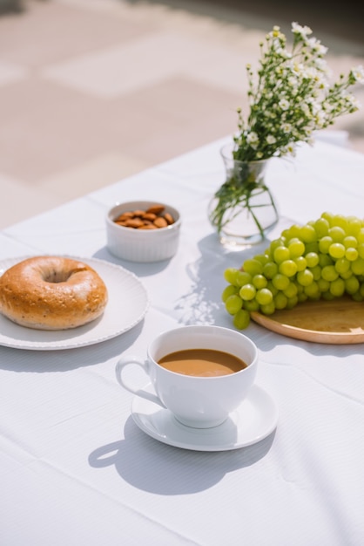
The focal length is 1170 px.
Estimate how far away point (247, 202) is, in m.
1.40
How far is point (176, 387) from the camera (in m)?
1.04
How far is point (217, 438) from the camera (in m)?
1.06
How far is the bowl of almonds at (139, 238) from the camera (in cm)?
136.4
